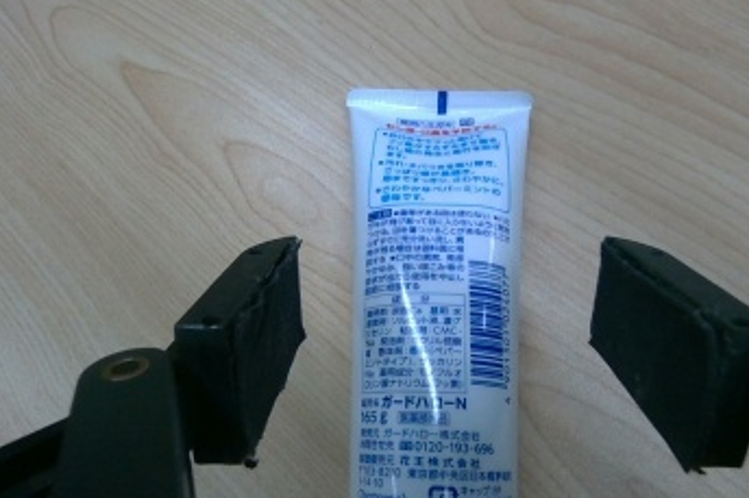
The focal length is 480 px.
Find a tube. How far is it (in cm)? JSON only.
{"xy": [436, 335], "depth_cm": 11.4}
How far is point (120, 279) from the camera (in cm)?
15.6
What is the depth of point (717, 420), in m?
0.067
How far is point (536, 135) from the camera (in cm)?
16.3
